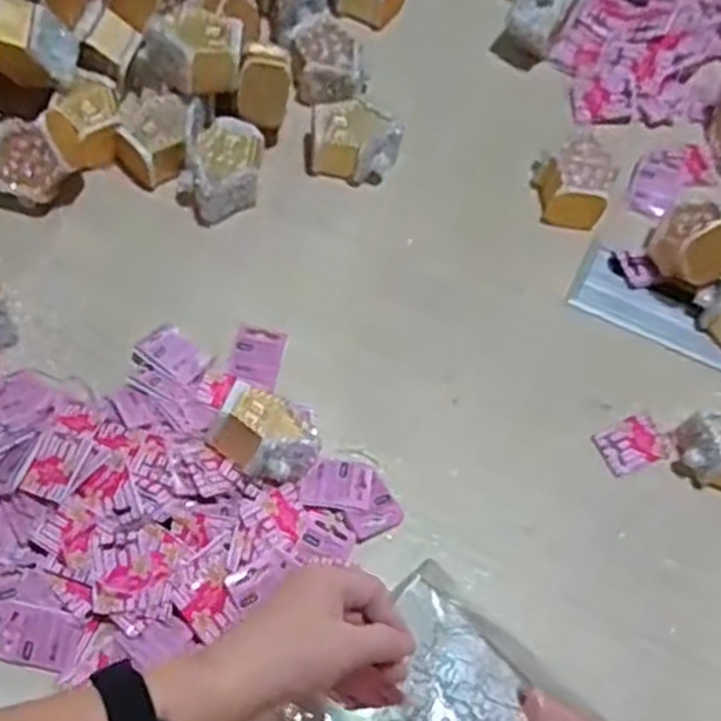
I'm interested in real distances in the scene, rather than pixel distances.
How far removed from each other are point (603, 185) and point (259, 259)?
12.79 inches

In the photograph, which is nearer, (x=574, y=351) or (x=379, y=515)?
(x=379, y=515)

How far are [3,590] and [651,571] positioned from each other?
1.755ft

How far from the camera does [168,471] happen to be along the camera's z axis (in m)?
0.629

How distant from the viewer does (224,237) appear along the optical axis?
0.831m

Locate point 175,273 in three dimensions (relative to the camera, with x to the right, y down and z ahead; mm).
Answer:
(-185, -76, 820)

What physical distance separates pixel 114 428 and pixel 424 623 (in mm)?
300

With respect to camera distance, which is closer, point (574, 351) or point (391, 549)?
point (391, 549)

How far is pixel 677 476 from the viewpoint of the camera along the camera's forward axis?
72.7cm

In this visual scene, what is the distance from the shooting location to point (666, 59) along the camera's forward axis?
3.024 ft

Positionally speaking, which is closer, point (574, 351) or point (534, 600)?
point (534, 600)

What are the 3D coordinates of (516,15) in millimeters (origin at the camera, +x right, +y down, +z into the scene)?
(143, -313, 898)

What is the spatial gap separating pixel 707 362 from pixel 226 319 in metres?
0.454

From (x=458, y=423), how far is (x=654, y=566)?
20.5cm

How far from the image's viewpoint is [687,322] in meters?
0.798

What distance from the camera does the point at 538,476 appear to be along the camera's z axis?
28.08 inches

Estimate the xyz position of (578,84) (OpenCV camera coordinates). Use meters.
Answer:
(0.209, -0.254, 0.912)

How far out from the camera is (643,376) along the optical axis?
772 mm

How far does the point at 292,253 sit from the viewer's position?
2.759 ft

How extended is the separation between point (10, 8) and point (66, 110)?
8.4cm

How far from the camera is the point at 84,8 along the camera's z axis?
808 millimetres
